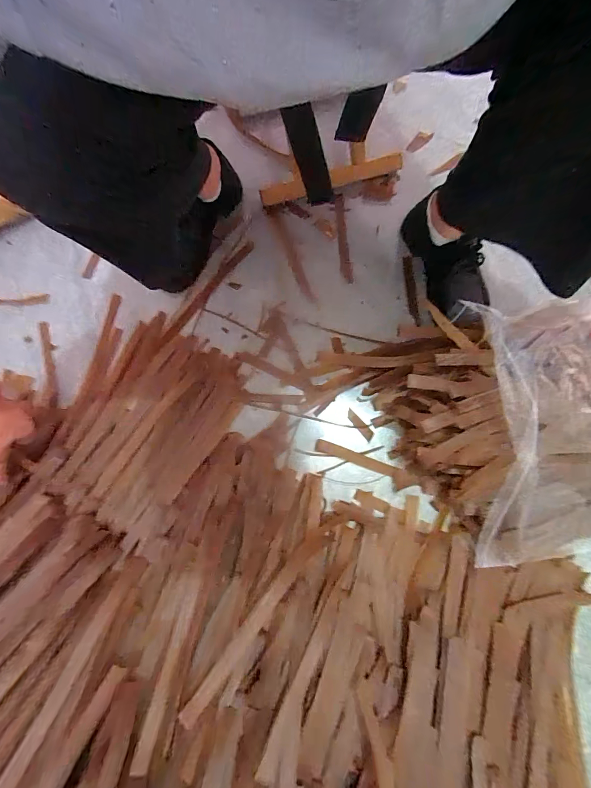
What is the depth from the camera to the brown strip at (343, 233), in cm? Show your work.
Edges: (338, 194), (348, 283)
Actual size across the line of sight ~ 16.5 cm
Size in pixels = sqrt((348 - 338)**2 + (283 - 194)**2) = 90 px
Focal length ~ 350 px
Depth = focal length * actual size / size in pixels = 350 * 16.5 / 90 = 64.2 cm
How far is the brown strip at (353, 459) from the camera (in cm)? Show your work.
Edges: (315, 444), (398, 472)
Actual size across the line of sight ~ 14.0 cm
Size in pixels = sqrt((398 - 315)**2 + (472 - 444)**2) = 88 px
Depth = focal length * actual size / size in pixels = 350 * 14.0 / 88 = 55.7 cm
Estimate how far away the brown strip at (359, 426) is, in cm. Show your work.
Edges: (347, 411), (372, 438)
Actual size across the line of sight ~ 5.8 cm
Size in pixels = sqrt((372 - 347)**2 + (438 - 411)**2) = 37 px
Depth = focal length * actual size / size in pixels = 350 * 5.8 / 37 = 54.9 cm
